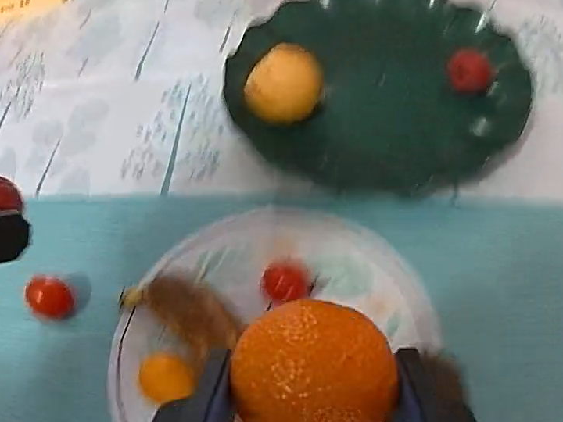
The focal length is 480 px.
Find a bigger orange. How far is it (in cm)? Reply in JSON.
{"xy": [313, 377], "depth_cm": 10.0}
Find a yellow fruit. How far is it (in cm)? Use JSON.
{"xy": [282, 87], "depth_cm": 31.4}
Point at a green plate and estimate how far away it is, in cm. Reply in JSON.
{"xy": [391, 126], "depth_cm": 34.0}
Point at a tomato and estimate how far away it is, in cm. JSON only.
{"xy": [52, 299], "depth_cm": 28.2}
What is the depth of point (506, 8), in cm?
40.8
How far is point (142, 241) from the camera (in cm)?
32.4
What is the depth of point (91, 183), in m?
0.357
